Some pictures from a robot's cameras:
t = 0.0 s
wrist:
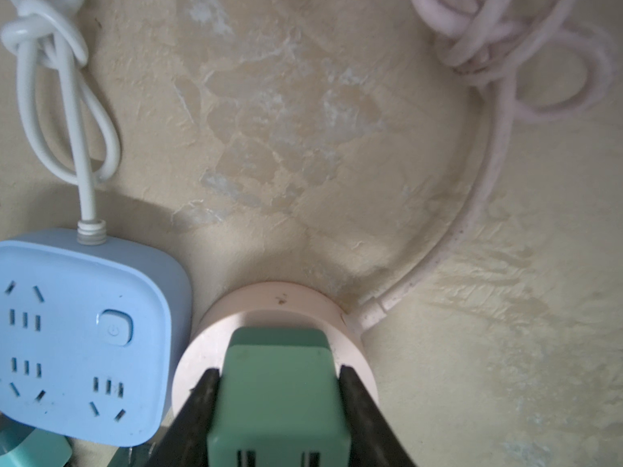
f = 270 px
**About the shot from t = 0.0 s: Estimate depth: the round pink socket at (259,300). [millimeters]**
About 126 mm from the camera.

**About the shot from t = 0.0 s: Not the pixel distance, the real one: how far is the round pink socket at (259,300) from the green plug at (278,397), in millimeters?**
My estimate is 52 mm.

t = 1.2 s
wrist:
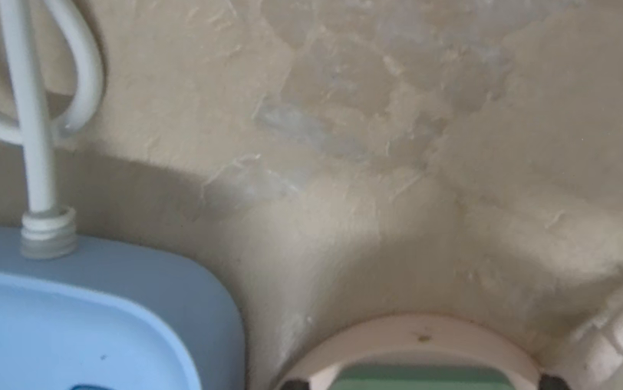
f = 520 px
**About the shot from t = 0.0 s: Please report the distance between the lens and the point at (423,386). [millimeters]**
I'd estimate 166 mm.

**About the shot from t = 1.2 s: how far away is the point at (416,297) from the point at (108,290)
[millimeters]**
Looks like 76 mm.

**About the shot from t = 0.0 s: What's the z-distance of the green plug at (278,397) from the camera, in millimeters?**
The depth is 79 mm.

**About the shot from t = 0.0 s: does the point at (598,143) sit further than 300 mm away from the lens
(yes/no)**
no

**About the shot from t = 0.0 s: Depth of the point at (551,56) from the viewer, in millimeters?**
About 130 mm.

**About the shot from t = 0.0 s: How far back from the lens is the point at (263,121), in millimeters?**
That's 129 mm.

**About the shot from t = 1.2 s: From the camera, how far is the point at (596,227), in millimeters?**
Depth: 129 mm.

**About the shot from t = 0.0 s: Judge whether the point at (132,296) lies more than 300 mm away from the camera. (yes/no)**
no

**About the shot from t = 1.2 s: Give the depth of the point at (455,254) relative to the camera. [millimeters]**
The camera is 141 mm from the point at (455,254).

